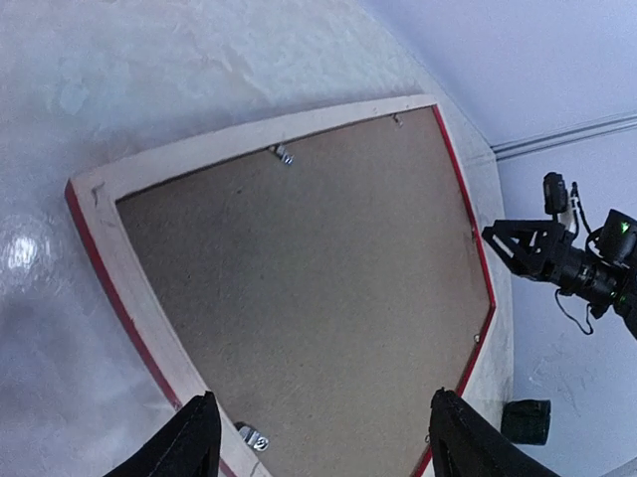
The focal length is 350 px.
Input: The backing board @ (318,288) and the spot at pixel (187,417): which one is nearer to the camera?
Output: The spot at pixel (187,417)
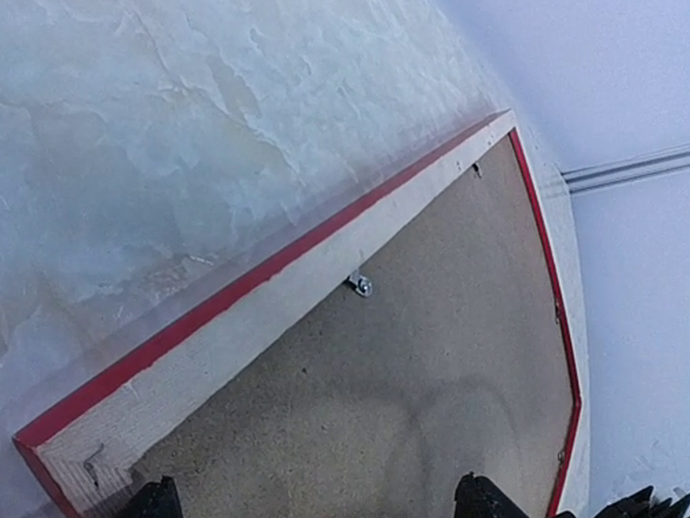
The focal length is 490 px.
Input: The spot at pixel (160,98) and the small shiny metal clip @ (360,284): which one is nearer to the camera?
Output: The spot at pixel (160,98)
